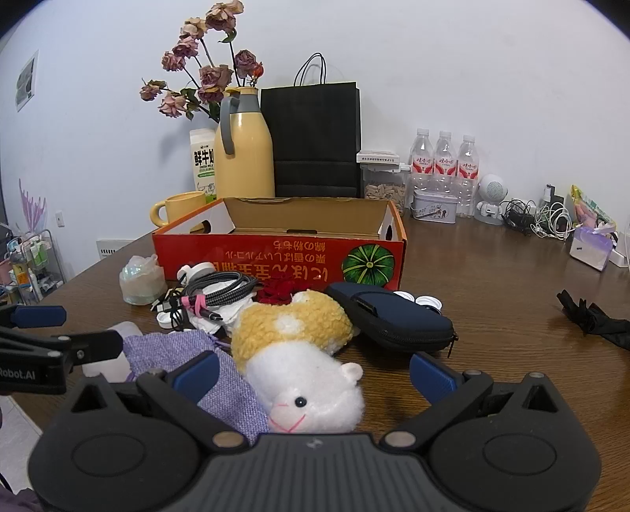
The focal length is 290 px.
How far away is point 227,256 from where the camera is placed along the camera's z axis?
13.69 inches

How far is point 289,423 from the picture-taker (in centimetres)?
14.8

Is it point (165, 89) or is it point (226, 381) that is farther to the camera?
point (165, 89)

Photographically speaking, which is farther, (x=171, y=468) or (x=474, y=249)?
(x=474, y=249)

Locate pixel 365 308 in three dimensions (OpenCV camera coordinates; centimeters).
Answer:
(3.8, 1.8, 22.4)

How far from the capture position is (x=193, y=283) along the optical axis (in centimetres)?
32.7

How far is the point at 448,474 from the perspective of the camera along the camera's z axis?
0.042 metres

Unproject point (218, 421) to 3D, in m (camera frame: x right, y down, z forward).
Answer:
(-0.023, 0.033, 0.062)

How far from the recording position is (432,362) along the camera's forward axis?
0.115 metres

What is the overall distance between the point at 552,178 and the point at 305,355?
89.8 centimetres

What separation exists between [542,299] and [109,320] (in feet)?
1.914

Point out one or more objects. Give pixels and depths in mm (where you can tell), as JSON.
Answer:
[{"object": "dark blue zip case", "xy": [390, 319], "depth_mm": 204}, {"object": "plush toy", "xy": [299, 355], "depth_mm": 182}, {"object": "purple cloth pouch", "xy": [189, 355]}]

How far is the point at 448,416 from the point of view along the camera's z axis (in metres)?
0.063

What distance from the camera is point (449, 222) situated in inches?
25.22

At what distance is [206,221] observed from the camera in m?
0.486

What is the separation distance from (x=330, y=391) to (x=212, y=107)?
78.5cm

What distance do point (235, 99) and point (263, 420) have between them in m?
0.597

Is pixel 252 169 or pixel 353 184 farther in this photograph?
pixel 353 184
